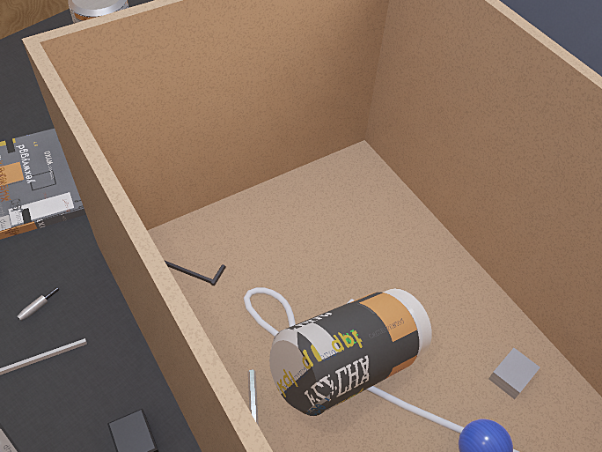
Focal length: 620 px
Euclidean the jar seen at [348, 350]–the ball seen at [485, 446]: 11.7 cm.
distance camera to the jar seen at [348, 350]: 41.6 cm.
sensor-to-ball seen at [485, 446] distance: 42.6 cm.
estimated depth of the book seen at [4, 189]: 58.5 cm.
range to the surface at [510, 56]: 43.8 cm.
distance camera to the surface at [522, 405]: 48.4 cm.
